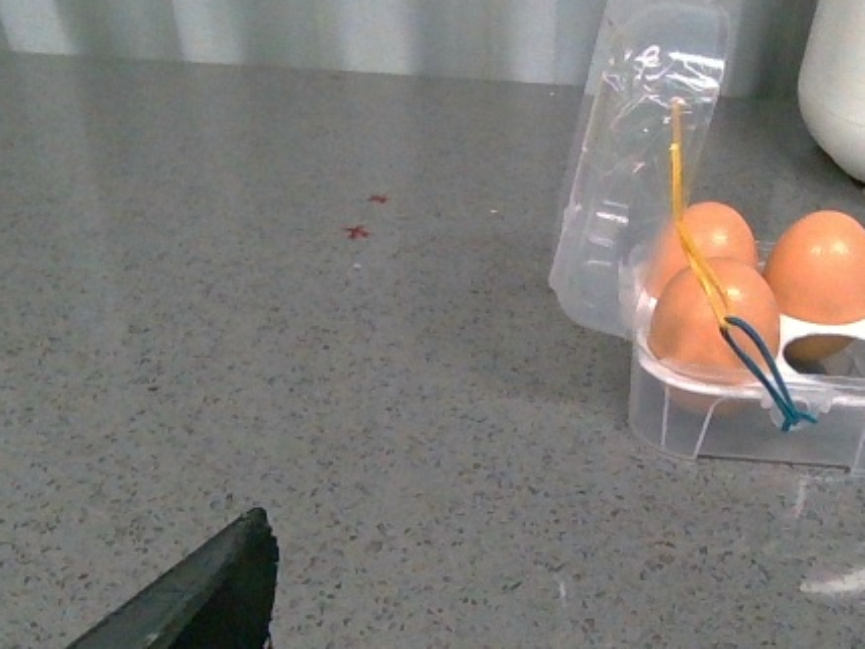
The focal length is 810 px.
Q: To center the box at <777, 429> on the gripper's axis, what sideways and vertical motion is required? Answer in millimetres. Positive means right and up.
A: 70, -77
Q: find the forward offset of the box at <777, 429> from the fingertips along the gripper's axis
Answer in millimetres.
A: 138
